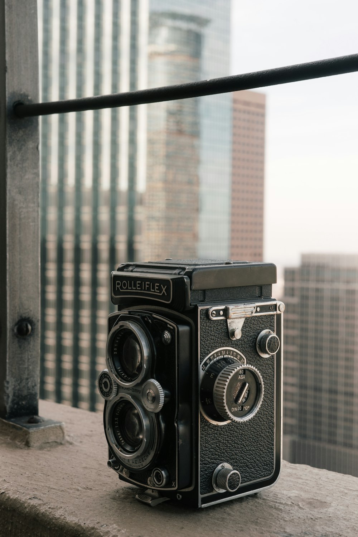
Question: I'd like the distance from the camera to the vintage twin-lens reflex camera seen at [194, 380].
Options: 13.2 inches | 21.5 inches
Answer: 21.5 inches

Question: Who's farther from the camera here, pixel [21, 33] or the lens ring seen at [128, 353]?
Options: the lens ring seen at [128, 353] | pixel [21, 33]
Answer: pixel [21, 33]

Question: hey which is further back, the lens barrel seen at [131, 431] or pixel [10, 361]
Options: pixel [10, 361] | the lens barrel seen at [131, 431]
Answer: pixel [10, 361]

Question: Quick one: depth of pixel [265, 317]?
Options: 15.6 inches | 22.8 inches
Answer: 22.8 inches

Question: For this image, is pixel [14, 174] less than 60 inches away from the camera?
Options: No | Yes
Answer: Yes

